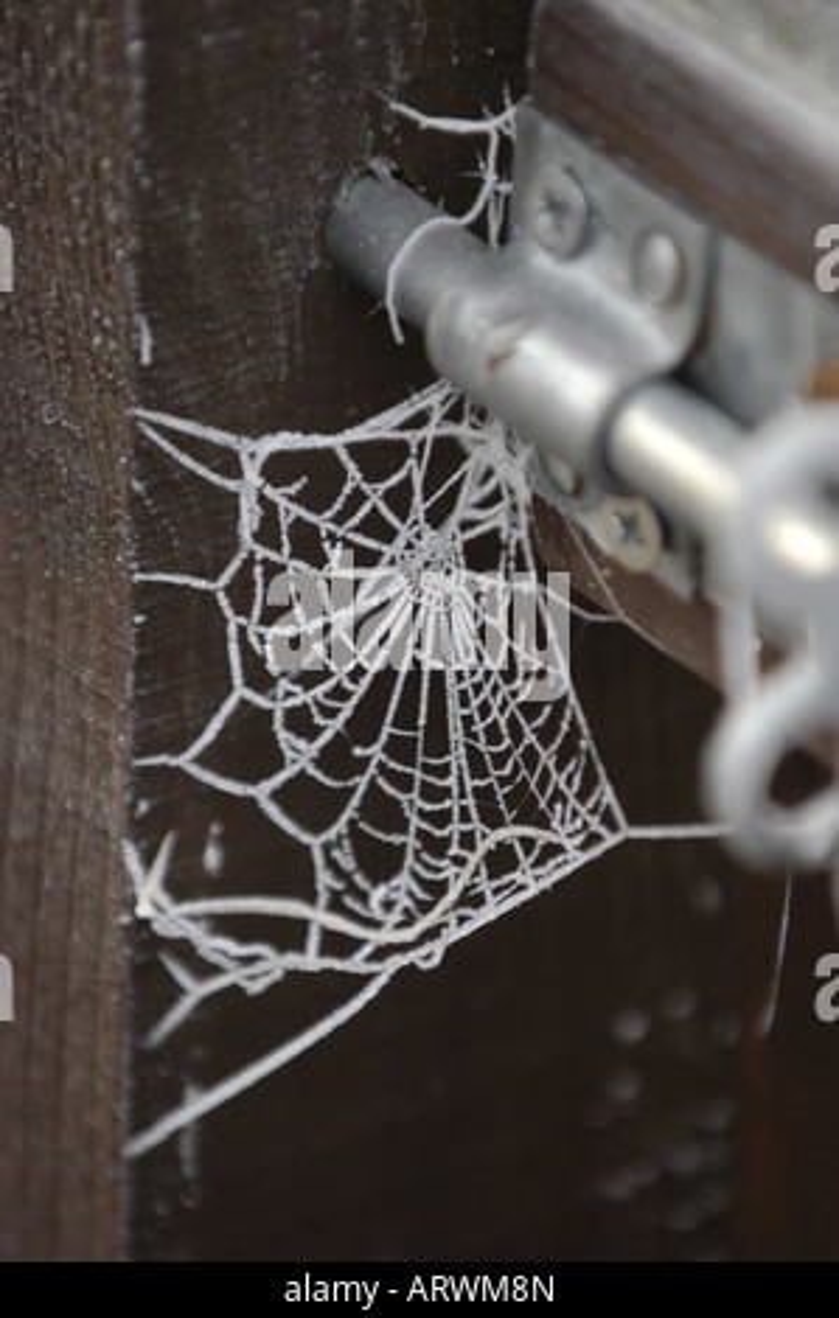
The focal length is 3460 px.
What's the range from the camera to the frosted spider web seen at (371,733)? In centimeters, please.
35

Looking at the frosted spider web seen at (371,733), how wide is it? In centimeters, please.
6

